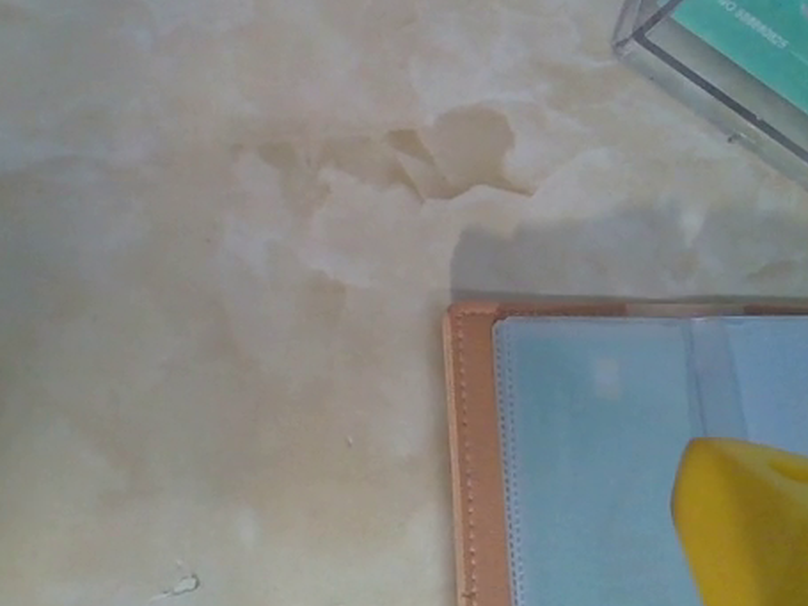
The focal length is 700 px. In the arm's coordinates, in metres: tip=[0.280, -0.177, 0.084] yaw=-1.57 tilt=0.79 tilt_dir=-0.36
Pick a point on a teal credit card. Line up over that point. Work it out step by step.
Teal credit card: at (801, 6)
Where the gripper would land: (219, 445)
Gap right in the image: about 0.164 m
Gap up in the image: about 0.126 m
Image right, in the arm's axes = (cos(yaw), sin(yaw)) = (cos(-1.57), sin(-1.57)) = (0.001, -1.000)
Image up, in the arm's axes = (-sin(yaw), cos(yaw)) = (1.000, 0.001)
Move = gap right * image right + gap up * image up = 0.164 * (0.001, -1.000) + 0.126 * (1.000, 0.001) = (0.126, -0.164) m
Goal = tip + move = (0.280, -0.177) + (0.126, -0.164) = (0.406, -0.341) m
Length of the move = sqrt(0.126^2 + (-0.164)^2) = 0.207 m
Lined up before the move (within 0.02 m)? 0.207 >= 0.02, so no
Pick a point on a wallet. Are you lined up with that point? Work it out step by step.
Wallet: at (579, 400)
Where the gripper would land: (219, 445)
Gap right in the image: about 0.092 m
Gap up in the image: about 0.011 m
Image right, in the arm's axes = (cos(yaw), sin(yaw)) = (cos(-1.57), sin(-1.57)) = (0.001, -1.000)
Image up, in the arm's axes = (-sin(yaw), cos(yaw)) = (1.000, 0.001)
Move = gap right * image right + gap up * image up = 0.092 * (0.001, -1.000) + 0.011 * (1.000, 0.001) = (0.011, -0.092) m
Goal = tip + move = (0.280, -0.177) + (0.011, -0.092) = (0.291, -0.269) m
Length of the move = sqrt(0.011^2 + (-0.092)^2) = 0.093 m
Lined up (within 0.02 m)? 0.093 >= 0.02, so no
